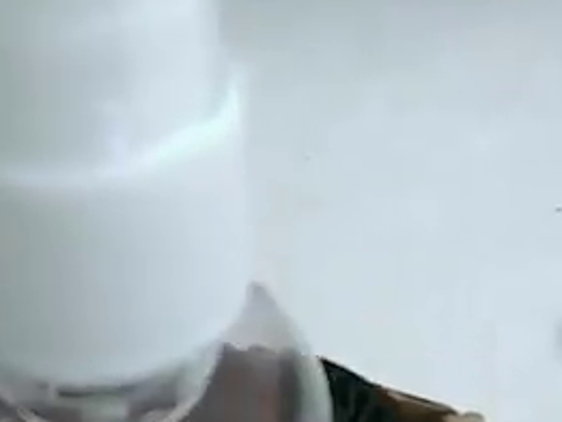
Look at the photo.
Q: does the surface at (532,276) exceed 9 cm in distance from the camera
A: yes
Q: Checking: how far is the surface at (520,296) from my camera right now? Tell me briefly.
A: 21 cm.
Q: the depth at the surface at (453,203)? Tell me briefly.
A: It's about 22 cm away.
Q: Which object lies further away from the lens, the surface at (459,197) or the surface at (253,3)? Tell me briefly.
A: I'd go with the surface at (253,3).
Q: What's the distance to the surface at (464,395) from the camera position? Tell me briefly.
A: About 19 cm.
